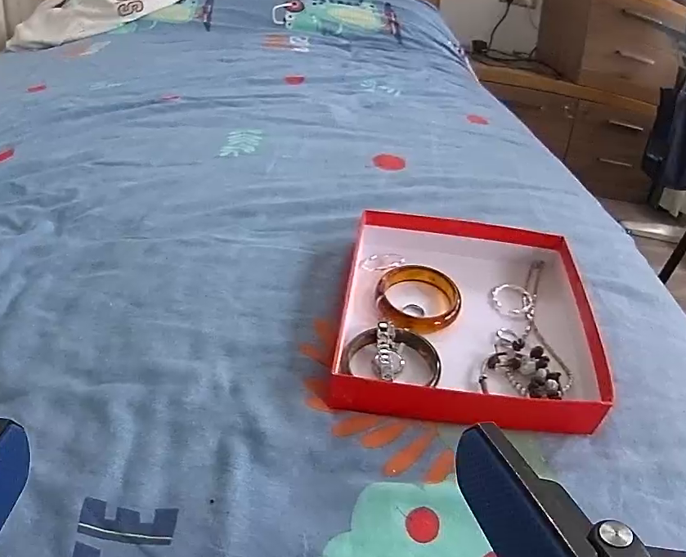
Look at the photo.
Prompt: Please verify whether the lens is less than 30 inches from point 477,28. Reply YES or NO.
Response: NO

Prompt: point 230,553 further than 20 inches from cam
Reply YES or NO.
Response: NO

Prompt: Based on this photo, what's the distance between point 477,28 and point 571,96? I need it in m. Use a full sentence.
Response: Measured in 3D, the distance from point 477,28 to point 571,96 is 0.492 meters.

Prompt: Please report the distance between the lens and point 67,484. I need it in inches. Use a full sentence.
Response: Measured from the camera, point 67,484 is 10.2 inches away.

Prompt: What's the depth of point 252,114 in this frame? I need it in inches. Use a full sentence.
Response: The depth of point 252,114 is 29.6 inches.

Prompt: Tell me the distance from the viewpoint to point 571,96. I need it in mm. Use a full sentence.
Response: The z-distance from the camera to point 571,96 is 1603 millimeters.

